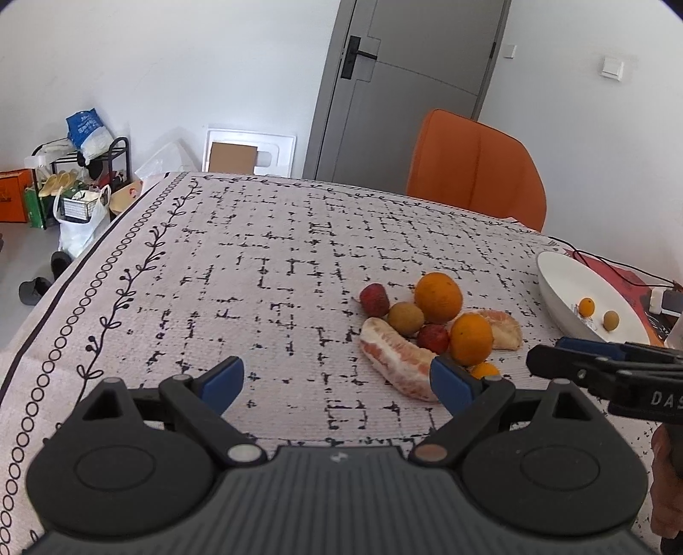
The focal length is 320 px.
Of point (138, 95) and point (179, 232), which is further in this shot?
point (138, 95)

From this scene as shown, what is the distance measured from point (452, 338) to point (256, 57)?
1.586m

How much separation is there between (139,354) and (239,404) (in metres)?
0.074

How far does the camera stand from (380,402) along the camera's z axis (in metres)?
0.187

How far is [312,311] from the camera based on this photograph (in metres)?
0.232

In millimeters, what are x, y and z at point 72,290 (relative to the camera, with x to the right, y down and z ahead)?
(-213, 4, 188)

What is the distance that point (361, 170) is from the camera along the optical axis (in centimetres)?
163.6

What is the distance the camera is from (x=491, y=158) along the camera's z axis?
0.753 meters

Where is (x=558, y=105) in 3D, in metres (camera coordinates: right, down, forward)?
(0.912, -0.748, 0.925)

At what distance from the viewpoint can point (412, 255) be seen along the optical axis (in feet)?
1.082

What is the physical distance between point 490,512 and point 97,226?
5.331 ft

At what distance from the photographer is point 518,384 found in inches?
8.63

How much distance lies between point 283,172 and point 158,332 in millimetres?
1535

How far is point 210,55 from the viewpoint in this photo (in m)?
1.158

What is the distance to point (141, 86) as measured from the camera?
1.167 metres

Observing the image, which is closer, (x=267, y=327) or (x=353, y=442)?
(x=353, y=442)

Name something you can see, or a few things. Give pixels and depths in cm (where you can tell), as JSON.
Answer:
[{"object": "brown longan", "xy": [406, 318], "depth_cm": 23.0}, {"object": "white plate", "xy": [559, 295]}, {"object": "orange chair", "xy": [476, 165], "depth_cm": 75.6}, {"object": "grey door", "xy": [410, 86], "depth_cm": 137.5}]

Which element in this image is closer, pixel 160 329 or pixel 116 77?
pixel 160 329
